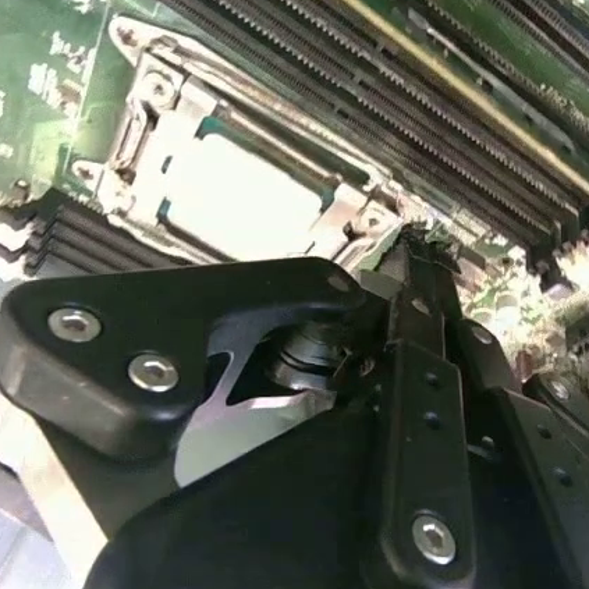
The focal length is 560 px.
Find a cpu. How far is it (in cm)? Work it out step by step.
Pixel: (237, 192)
Opposite edges: (174, 165), (306, 243)
Span in pixels = sqrt((306 - 174)^2 + (243 - 165)^2) = 153 px
Real span ≈ 4.6 cm
Distance = focal length * real span / span in pixels = 560 * 4.6 / 153 = 16.8 cm
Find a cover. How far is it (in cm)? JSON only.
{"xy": [146, 131], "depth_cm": 15.7}
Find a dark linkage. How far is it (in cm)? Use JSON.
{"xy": [418, 249], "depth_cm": 15.7}
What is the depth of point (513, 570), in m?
0.070
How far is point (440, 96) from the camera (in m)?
0.138
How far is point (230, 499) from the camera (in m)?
0.063
